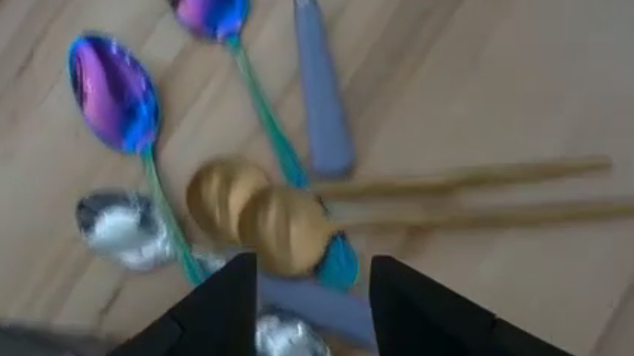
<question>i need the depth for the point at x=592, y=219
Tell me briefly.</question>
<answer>The point at x=592, y=219 sits about 19.6 cm away.</answer>
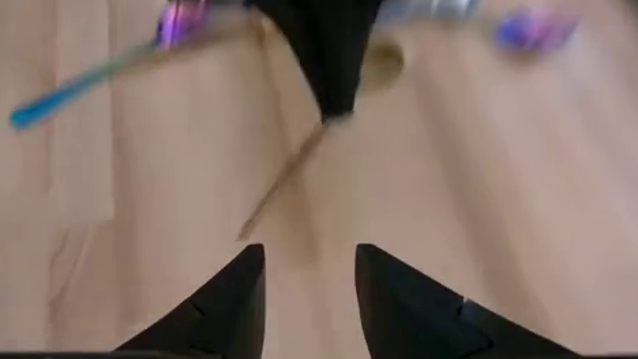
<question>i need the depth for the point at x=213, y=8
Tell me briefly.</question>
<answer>The point at x=213, y=8 sits about 41.4 cm away.</answer>
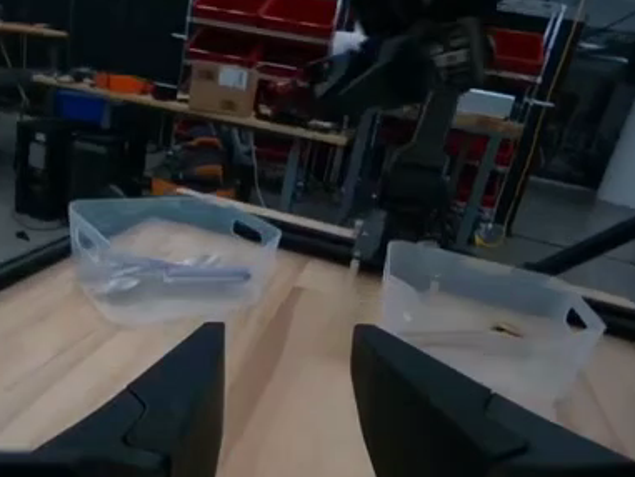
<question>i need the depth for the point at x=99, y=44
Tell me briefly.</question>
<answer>The point at x=99, y=44 sits about 420.9 cm away.</answer>
